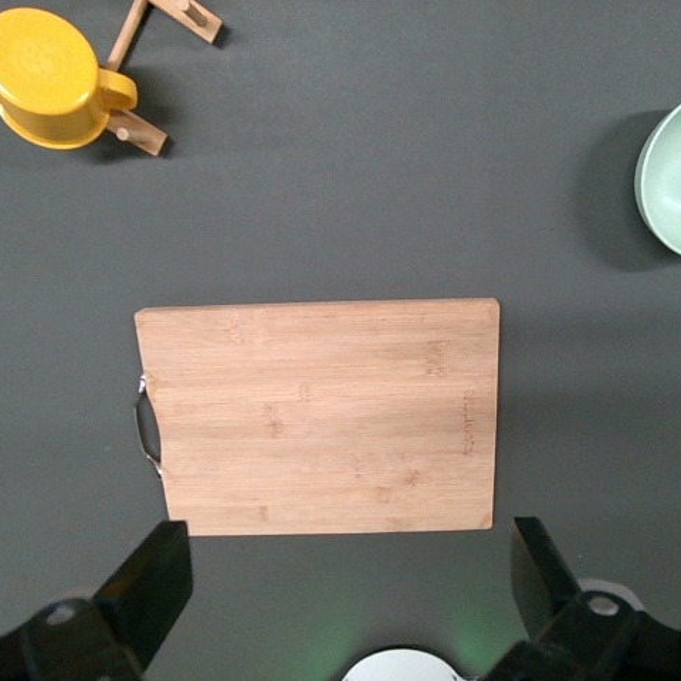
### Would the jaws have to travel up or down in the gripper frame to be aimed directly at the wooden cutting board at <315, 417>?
The gripper should go down.

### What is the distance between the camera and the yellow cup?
I'd say 0.36 m.

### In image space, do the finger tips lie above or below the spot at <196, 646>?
The finger tips appear above the spot at <196, 646> in the picture.

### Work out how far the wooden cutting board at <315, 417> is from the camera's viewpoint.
Close to 0.52 m.

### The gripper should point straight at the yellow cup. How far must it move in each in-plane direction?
0.21 m left and 0.21 m up.

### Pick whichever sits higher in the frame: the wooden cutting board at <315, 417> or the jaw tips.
The wooden cutting board at <315, 417> is higher in the frame.

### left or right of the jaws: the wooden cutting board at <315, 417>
Confirmed: left.

